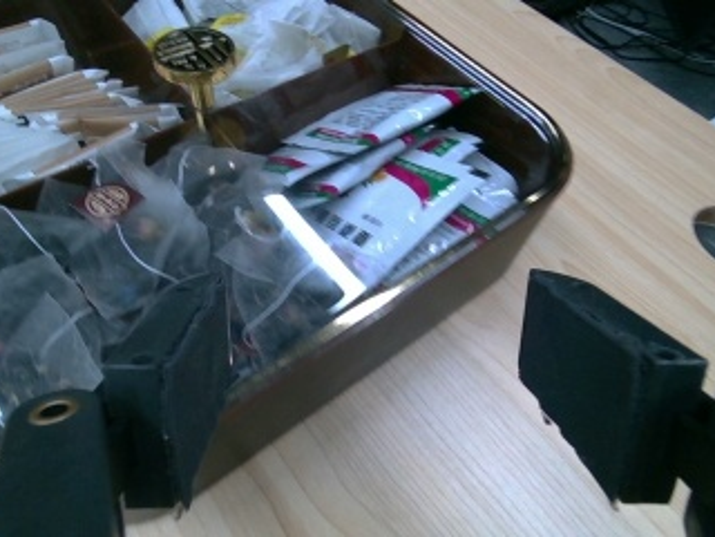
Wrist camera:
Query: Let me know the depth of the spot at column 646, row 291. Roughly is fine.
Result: Around 26 centimeters.
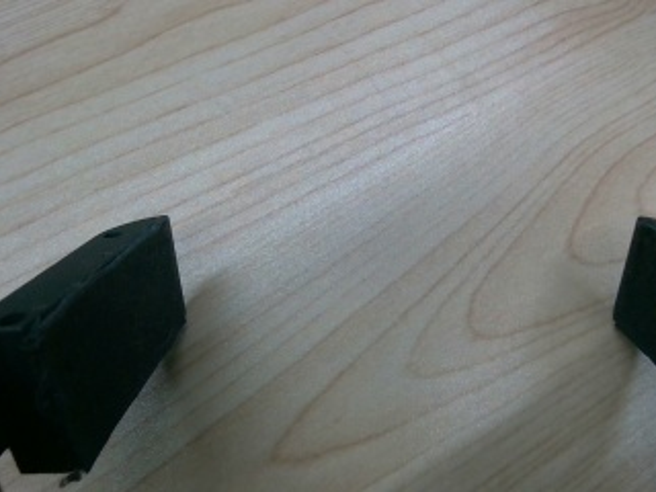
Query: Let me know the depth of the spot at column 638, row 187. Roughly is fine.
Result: Around 10 centimeters.
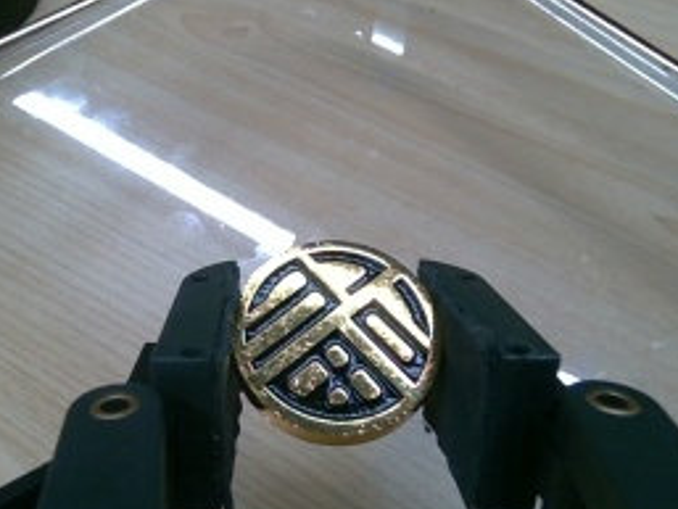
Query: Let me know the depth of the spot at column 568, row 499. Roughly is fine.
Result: Around 7 centimeters.
